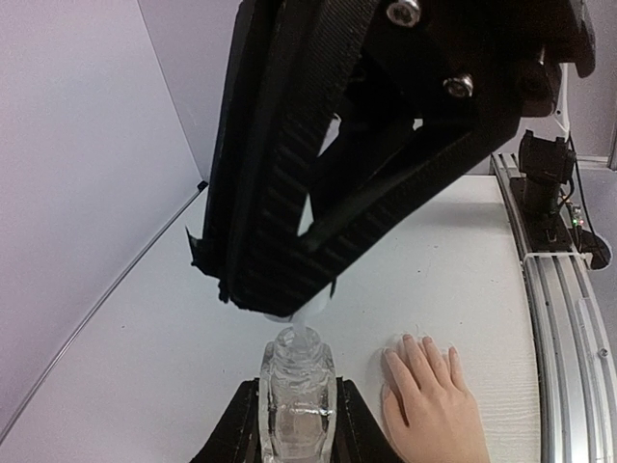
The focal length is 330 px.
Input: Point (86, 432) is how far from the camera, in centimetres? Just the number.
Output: 32.4
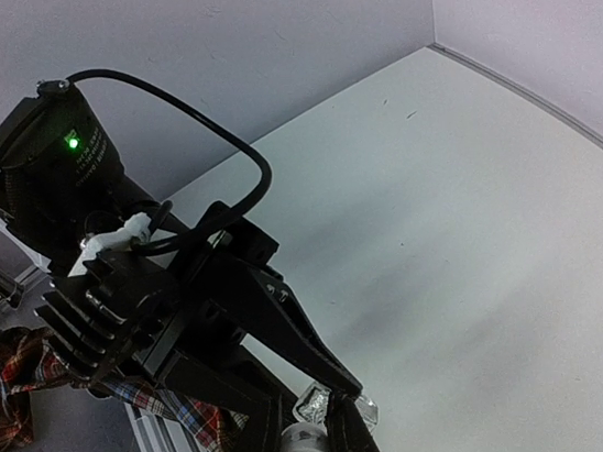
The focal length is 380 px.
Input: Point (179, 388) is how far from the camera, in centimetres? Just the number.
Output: 15.7
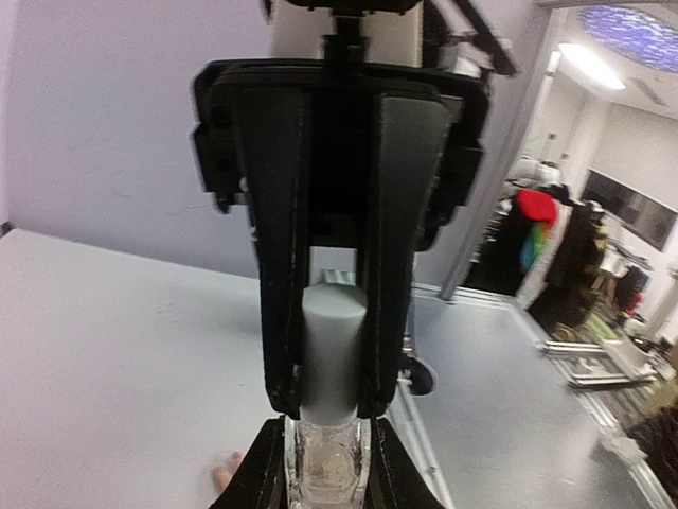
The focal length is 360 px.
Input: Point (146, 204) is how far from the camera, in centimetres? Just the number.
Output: 65.3
